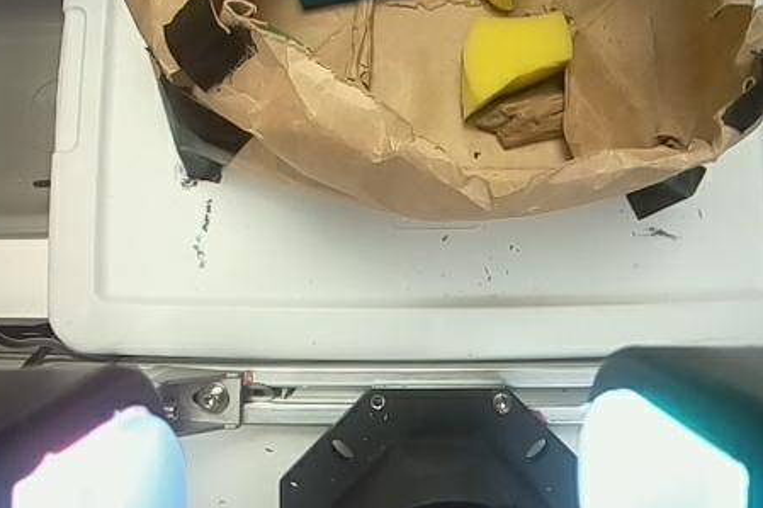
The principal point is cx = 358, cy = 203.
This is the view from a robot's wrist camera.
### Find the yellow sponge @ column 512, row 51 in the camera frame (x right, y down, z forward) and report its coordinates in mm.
(74, -73, 268)

